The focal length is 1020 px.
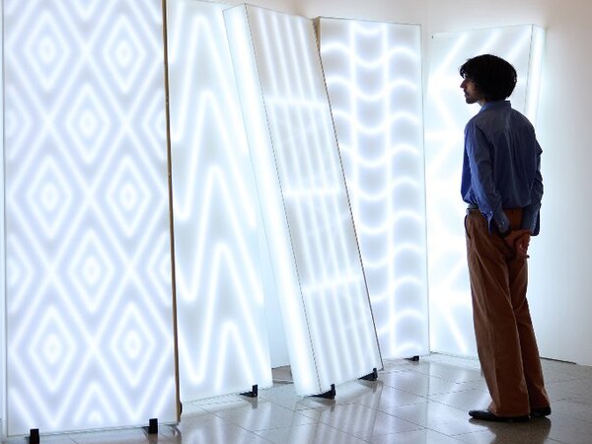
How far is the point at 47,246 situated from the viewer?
426 centimetres

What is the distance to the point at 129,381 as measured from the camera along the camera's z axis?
433cm

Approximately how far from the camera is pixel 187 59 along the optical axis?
4912mm

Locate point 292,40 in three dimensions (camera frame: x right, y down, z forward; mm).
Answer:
(-18, -929, 5208)

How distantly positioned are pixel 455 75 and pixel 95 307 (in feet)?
8.86

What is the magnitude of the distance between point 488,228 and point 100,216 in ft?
5.48

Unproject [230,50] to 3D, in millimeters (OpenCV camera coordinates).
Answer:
(-326, -851, 5057)

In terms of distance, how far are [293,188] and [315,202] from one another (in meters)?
0.17

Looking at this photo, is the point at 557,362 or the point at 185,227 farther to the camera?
the point at 557,362

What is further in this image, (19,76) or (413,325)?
(413,325)

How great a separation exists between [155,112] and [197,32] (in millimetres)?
707

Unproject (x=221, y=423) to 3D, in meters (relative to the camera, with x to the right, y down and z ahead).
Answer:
(-0.32, 0.88, 4.47)

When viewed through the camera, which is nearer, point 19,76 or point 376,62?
point 19,76

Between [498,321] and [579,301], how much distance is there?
141cm

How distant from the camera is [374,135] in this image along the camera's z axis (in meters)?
5.72

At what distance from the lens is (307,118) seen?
5.18 metres

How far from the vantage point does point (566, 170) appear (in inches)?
223

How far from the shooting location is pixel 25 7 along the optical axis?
4.27 m

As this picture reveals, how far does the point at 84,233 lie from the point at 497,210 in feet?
5.75

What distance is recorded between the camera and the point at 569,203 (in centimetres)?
567

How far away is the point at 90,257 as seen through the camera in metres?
4.31
